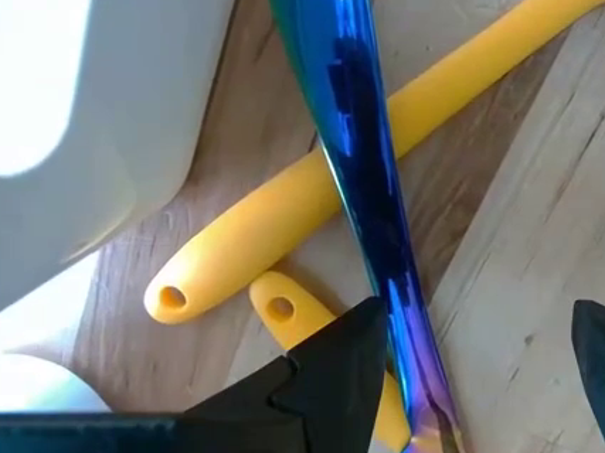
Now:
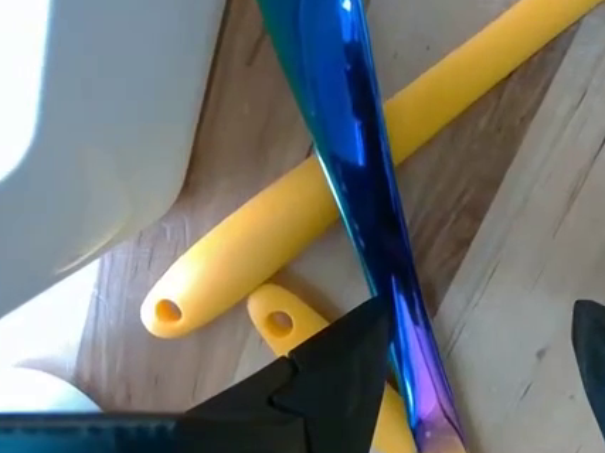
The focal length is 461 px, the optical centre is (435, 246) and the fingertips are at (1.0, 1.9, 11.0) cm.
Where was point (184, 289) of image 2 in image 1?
[188, 277]
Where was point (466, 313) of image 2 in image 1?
[459, 301]
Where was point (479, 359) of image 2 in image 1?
[470, 343]
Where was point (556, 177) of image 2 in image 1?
[545, 173]
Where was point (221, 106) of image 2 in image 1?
[227, 101]
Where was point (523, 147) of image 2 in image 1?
[515, 144]
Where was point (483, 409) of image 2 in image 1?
[473, 391]
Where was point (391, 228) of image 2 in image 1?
[391, 220]
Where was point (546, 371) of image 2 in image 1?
[534, 357]
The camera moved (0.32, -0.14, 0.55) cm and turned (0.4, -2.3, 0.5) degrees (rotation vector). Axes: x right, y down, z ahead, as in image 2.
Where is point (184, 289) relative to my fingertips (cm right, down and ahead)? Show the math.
Match in image 1: (188, 277)
Lens distortion: small
Without the rotation = (188, 277) rotated by (-0.4, 2.3, -0.5) degrees = (211, 282)
Shift in x = 211 - 184 = 27 px
Pixels from centre = 211 - 435 = -224 px
Depth = (focal length * move right - pixels from centre * move ahead) / shift = (461 * 0.32 - (-224) * 0.55) / 27 = (147.52 - (-123.2)) / 27 = 270.72 / 27 = 10.0 cm
Right of the camera = (x - centre x) * depth / focal length = (184 - 435) * 10.0 / 461 = -5.4 cm
Down from the camera = (y - centre y) * depth / focal length = (289 - 246) * 10.0 / 461 = 0.9 cm
Offset = (right, down, depth) - fingertips = (-5.4, 0.9, 10.0) - (1.0, 1.9, 11.0) = (-6.4, -1.0, -1.0) cm
Between the fingers? no
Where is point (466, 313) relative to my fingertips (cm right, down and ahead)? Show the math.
Match in image 1: (459, 301)
Lens distortion: small
Without the rotation = (459, 301) rotated by (-0.4, 2.3, -0.5) degrees = (478, 304)
Shift in x = 478 - 466 = 12 px
Pixels from centre = 478 - 435 = 43 px
Depth = (focal length * move right - pixels from centre * move ahead) / shift = (461 * 0.32 - 43 * 0.55) / 12 = (147.52 - 23.65) / 12 = 123.87 / 12 = 10.3 cm
Right of the camera = (x - centre x) * depth / focal length = (466 - 435) * 10.3 / 461 = 0.7 cm
Down from the camera = (y - centre y) * depth / focal length = (313 - 246) * 10.3 / 461 = 1.5 cm
Offset = (right, down, depth) - fingertips = (0.7, 1.5, 10.3) - (1.0, 1.9, 11.0) = (-0.3, -0.4, -0.7) cm
Between the fingers? yes
